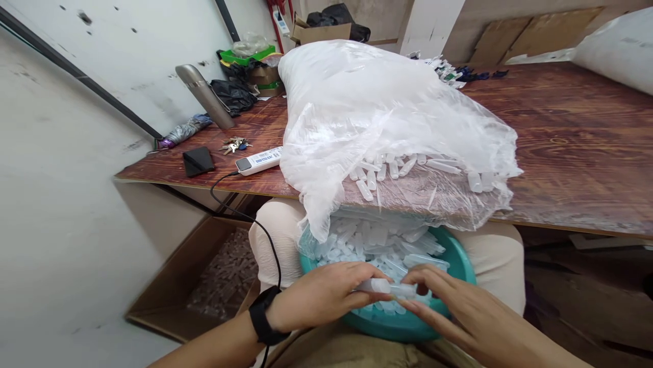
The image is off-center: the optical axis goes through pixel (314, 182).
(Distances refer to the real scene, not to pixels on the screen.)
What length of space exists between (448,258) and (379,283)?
0.21 metres

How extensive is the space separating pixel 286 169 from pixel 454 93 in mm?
459

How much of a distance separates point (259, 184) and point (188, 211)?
57.3 cm

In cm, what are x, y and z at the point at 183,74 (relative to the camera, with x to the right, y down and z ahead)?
(-38.6, -42.2, 47.4)

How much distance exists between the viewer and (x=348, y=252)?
367 mm

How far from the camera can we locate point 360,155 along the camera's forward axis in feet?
0.88

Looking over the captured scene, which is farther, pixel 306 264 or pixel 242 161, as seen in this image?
pixel 242 161

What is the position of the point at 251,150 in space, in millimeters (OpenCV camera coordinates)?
(-201, -138, 516)

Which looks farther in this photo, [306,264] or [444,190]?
[444,190]

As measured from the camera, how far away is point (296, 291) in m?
0.20

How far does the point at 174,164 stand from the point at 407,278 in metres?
0.68

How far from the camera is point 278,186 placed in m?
0.39

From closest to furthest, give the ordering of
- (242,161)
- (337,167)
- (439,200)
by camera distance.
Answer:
(337,167)
(439,200)
(242,161)

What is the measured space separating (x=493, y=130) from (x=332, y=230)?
1.493 feet

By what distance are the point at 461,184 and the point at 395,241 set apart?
0.21 metres

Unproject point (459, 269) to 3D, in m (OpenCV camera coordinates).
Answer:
(0.251, 0.198, 0.277)

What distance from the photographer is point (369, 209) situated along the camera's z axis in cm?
32.2

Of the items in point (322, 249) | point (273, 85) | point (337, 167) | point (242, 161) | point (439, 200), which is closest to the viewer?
point (337, 167)

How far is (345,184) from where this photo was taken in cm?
37.0

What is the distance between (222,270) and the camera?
86.1 cm

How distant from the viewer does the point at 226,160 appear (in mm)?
488

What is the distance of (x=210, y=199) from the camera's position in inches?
33.82
